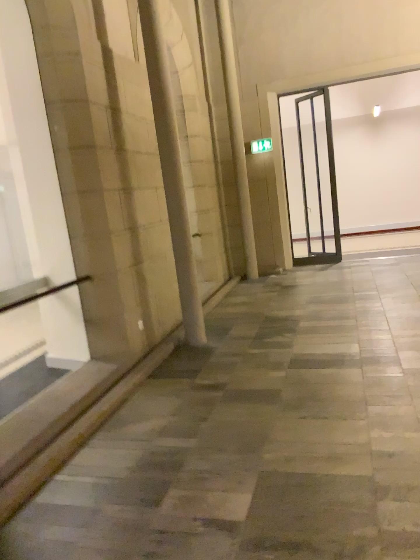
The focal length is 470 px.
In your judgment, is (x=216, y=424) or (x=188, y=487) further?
(x=216, y=424)

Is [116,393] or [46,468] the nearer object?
[46,468]

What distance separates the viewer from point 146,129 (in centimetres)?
483

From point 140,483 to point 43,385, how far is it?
1.89m

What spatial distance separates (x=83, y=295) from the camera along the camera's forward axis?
14.3ft

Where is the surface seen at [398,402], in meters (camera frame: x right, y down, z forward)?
(1.27, 0.86, 3.14)

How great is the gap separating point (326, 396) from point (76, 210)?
8.68 ft

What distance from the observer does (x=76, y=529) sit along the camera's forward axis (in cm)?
229

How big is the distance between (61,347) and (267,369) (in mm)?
2098

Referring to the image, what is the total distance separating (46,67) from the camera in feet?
13.2

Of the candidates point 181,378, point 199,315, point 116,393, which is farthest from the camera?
point 199,315

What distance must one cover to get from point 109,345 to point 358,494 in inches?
111

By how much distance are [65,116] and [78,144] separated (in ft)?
0.84

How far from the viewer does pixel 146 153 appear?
4914mm

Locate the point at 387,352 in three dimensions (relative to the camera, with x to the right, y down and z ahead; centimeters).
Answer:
(153, 67, 402)

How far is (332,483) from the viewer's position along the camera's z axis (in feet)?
7.92

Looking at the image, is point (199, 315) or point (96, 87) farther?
point (199, 315)

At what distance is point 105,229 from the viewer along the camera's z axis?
4.35 m

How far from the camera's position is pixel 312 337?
4.64 m

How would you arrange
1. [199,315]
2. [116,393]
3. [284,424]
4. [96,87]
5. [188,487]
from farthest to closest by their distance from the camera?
1. [199,315]
2. [96,87]
3. [116,393]
4. [284,424]
5. [188,487]

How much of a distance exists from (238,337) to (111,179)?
205 cm

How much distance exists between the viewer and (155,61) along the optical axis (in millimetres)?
4488

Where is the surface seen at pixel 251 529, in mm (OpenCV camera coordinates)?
(195, 1174, 2156)
